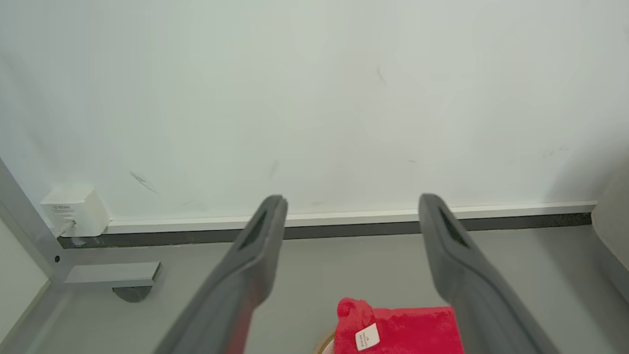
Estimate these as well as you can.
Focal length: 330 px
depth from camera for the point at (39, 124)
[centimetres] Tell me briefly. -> Looks like 61.4 centimeters.
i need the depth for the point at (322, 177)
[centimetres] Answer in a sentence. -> The point at (322, 177) sits about 66.7 centimeters away.
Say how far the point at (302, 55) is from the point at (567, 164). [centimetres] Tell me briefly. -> 58.3 centimeters
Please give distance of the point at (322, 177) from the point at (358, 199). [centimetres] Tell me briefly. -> Close to 9.8 centimeters.
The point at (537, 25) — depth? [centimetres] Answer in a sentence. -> The depth is 48.6 centimeters.
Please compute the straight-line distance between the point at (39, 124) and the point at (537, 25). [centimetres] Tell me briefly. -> About 87.1 centimeters apart.
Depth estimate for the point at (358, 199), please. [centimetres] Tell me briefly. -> 69.9 centimeters, roughly.
